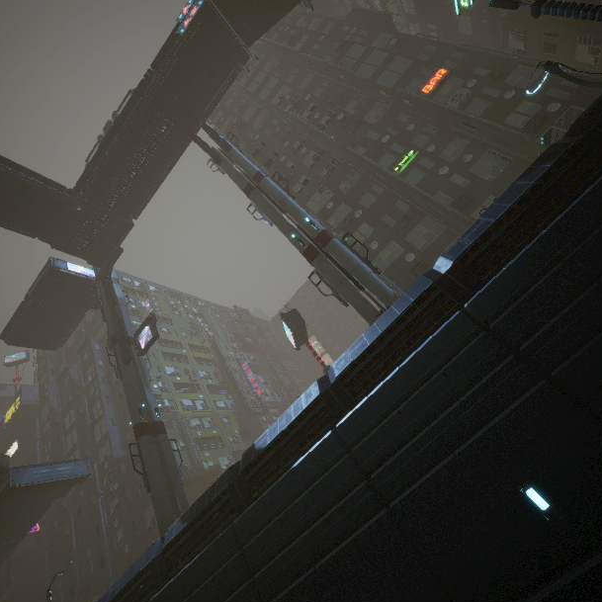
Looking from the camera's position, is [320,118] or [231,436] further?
[231,436]

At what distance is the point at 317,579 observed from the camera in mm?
10254

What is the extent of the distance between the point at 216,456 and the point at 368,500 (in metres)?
35.6

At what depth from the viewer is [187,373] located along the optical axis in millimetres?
48930

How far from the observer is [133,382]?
24993 mm

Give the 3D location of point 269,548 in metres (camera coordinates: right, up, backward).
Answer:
(-1.15, -8.92, -11.43)

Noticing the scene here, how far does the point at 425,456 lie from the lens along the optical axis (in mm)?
9513

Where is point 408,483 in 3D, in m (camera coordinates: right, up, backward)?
(3.25, -5.54, -9.62)

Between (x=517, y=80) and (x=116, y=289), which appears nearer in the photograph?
(x=517, y=80)

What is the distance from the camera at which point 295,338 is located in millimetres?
26323

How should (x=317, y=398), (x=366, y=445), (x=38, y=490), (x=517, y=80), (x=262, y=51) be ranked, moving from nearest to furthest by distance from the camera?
(x=366, y=445)
(x=317, y=398)
(x=517, y=80)
(x=38, y=490)
(x=262, y=51)

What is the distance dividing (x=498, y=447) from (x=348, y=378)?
197 inches

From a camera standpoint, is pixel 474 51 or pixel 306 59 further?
pixel 306 59

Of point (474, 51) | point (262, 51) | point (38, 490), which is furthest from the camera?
point (262, 51)

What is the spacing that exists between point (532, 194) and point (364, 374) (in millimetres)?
8181

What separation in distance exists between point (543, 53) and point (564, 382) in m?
33.4

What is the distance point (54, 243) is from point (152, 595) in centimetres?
2916

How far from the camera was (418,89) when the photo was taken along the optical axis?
2495cm

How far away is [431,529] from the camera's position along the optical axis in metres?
9.14

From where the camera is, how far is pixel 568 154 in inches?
392

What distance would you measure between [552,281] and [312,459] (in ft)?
31.0

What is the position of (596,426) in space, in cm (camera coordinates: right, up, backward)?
(728, -310, -787)

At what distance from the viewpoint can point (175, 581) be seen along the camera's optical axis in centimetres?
1331
